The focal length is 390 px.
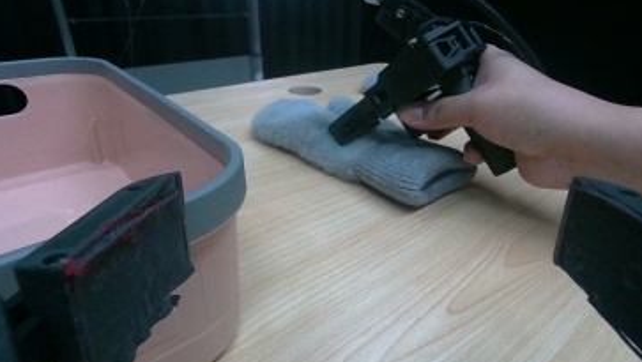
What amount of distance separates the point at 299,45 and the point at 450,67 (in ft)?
5.90

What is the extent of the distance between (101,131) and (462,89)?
0.29 m

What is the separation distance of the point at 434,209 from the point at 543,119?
0.10m

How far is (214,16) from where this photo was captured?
68.62 inches

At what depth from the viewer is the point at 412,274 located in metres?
0.22

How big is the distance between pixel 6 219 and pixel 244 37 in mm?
1732

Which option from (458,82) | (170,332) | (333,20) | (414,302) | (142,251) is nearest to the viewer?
(142,251)

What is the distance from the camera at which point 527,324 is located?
0.620 ft

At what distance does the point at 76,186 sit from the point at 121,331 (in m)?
0.29

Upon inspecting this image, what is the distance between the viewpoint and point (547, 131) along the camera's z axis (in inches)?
8.93

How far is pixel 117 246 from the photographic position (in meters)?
0.07

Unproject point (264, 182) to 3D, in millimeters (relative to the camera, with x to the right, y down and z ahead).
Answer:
(-46, 1, 320)

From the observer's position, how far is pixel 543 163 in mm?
244

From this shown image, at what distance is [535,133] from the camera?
23.1 centimetres

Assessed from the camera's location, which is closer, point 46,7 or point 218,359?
point 218,359

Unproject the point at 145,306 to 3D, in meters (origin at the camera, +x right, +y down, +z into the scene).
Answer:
(-0.034, 0.024, 0.076)

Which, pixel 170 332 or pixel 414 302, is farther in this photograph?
pixel 414 302

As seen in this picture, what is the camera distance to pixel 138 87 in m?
0.24

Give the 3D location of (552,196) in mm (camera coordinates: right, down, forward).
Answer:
(188, 13, 303)

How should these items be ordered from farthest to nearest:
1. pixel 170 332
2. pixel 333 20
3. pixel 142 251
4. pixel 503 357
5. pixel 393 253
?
pixel 333 20 → pixel 393 253 → pixel 503 357 → pixel 170 332 → pixel 142 251

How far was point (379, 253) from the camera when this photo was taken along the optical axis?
0.24m

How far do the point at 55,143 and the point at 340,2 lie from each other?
1841mm

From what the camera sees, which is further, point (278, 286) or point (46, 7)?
point (46, 7)
